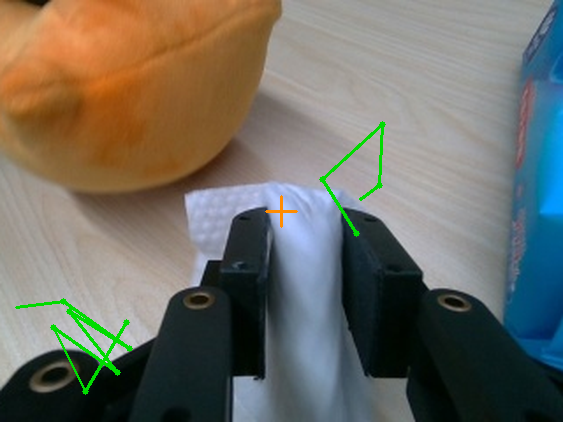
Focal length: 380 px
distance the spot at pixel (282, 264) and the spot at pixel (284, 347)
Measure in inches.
0.7 in
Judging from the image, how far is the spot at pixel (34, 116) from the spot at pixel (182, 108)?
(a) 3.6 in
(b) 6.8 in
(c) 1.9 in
(c)
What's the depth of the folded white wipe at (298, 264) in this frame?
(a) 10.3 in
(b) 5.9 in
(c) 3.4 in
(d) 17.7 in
(c)
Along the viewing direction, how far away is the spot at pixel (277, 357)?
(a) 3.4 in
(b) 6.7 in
(a)
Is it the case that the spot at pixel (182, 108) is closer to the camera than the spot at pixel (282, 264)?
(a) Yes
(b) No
(b)
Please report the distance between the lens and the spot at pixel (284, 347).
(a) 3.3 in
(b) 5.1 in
(a)
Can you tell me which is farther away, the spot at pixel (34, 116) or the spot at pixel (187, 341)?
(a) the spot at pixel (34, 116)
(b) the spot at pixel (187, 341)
(a)
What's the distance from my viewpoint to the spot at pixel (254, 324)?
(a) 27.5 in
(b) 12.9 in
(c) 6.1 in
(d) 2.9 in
(d)
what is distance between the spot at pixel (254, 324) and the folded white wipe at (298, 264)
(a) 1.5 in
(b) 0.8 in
(b)
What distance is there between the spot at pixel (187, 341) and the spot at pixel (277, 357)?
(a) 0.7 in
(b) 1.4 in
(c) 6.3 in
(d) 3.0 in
(b)
